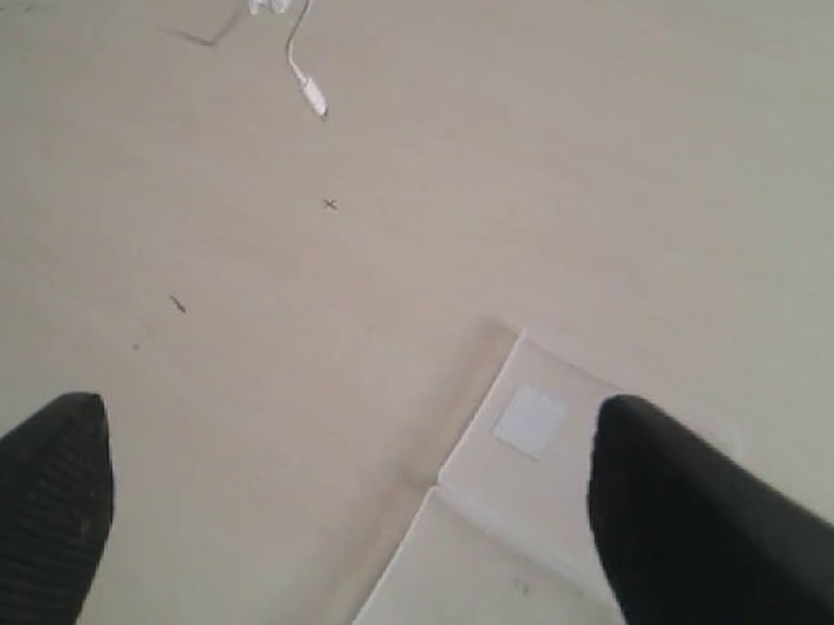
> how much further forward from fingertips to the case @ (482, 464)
approx. 0.223 m
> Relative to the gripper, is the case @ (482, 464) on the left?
no
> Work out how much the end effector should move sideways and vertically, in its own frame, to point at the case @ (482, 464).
0.065 m right, then 0.169 m down
